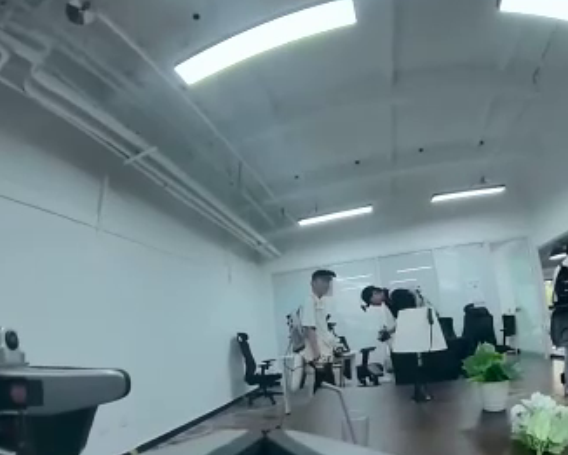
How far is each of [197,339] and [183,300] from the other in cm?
55.1

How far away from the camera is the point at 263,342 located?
4773 mm

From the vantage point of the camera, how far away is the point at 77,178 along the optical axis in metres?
2.102

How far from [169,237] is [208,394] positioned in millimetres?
2146

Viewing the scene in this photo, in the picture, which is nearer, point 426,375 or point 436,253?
point 426,375

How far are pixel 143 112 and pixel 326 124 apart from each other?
2.286 meters

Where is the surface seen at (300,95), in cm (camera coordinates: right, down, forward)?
(19.9, -158.7, 317.6)

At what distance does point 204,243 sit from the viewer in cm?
393.2

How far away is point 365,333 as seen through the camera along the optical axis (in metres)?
4.406

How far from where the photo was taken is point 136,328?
2.276m

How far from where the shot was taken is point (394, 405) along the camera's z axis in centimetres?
80.2

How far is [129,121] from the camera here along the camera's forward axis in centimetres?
281.0

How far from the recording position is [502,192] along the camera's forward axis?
4.436 meters

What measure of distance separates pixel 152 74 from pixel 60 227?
69.29 inches

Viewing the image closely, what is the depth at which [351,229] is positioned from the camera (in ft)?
17.330

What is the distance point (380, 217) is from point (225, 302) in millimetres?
3365

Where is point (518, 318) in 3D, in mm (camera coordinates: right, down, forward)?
(4480, 1385, 3870)

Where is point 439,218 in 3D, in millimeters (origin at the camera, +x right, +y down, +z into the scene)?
(2931, -287, 4732)

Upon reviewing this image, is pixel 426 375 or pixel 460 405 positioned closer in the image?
pixel 460 405

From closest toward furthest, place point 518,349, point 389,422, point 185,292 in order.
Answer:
1. point 389,422
2. point 185,292
3. point 518,349

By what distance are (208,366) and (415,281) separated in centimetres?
382.6

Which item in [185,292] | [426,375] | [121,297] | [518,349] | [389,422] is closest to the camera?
[389,422]
